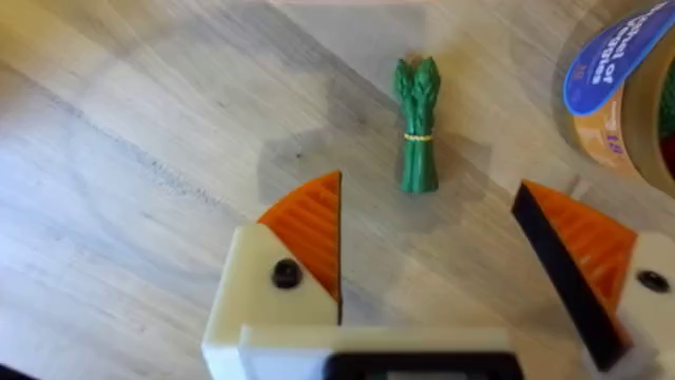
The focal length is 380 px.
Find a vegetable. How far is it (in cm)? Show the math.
Location: (416, 125)
Opposite edges: (417, 60), (417, 193)
Span in pixels = 193 - 60 = 133 px
Actual span ~ 10.2 cm
Depth = focal length * actual span / span in pixels = 380 * 10.2 / 133 = 29.1 cm
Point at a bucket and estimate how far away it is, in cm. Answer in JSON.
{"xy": [622, 90], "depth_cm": 23.8}
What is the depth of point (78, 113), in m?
0.28
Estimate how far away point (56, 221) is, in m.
0.30
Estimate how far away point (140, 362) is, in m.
0.32
